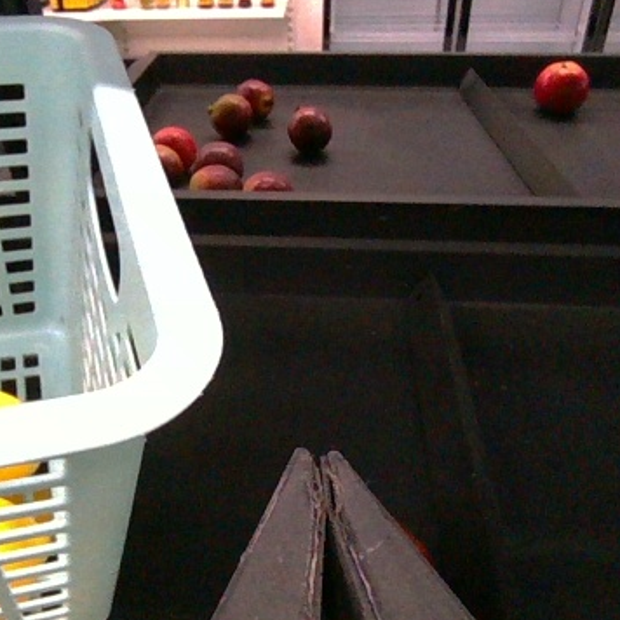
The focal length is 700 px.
Prompt: In this picture, how far from the camera is the red apple at (x=563, y=80)? (Unit: feet) Return JSON.
Response: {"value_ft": 4.2}

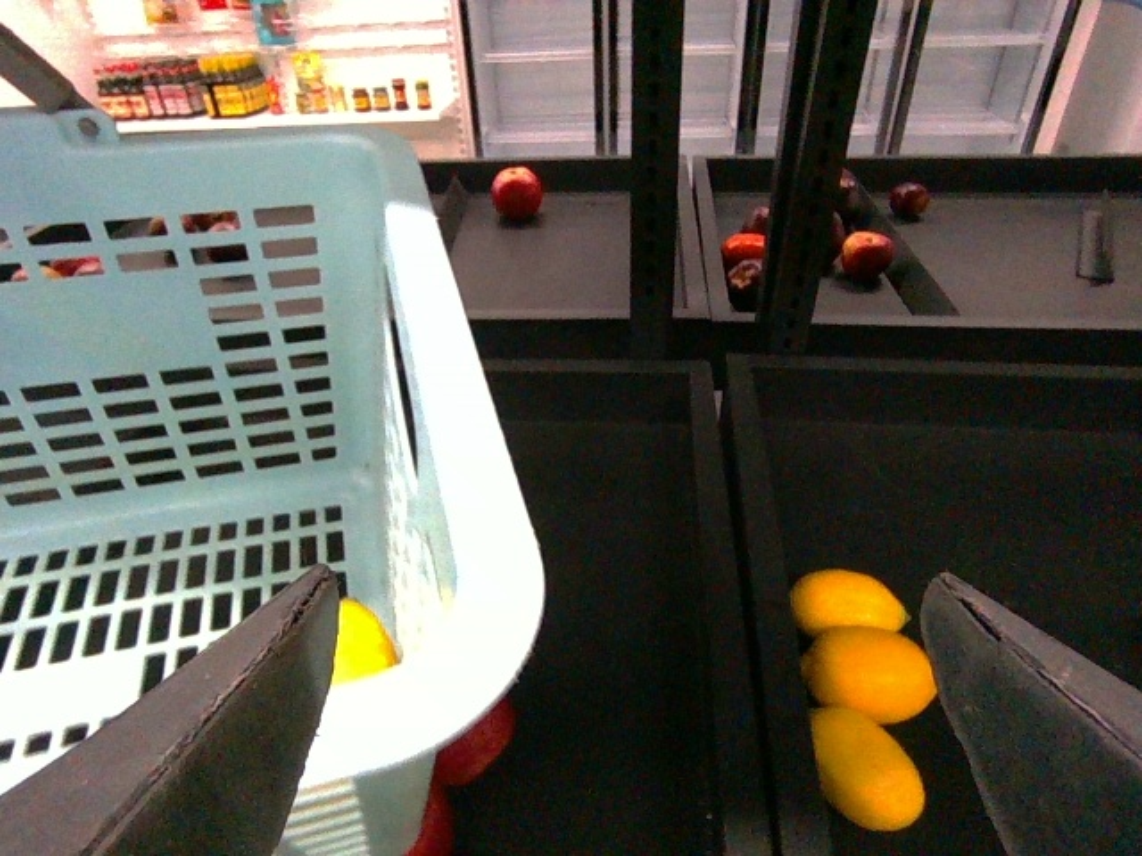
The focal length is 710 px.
Prompt: In this picture, how far from the camera is the small yellow fruit at (x=869, y=780)? (Unit: feet) Return JSON.
Response: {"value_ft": 1.4}

